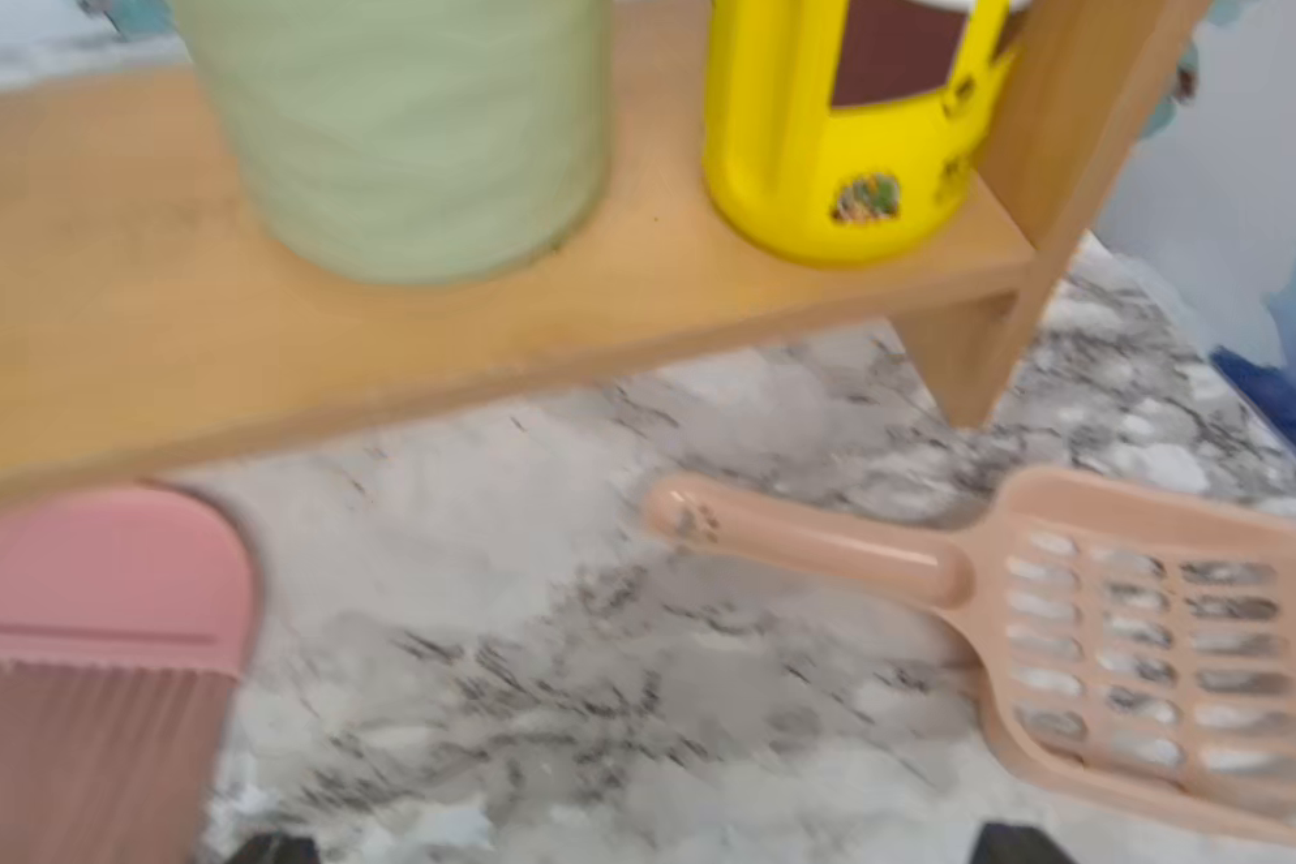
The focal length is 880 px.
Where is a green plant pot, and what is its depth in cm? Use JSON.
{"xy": [399, 41], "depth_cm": 17.3}
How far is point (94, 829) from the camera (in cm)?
21.0
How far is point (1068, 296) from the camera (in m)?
0.34
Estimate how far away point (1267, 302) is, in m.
0.35
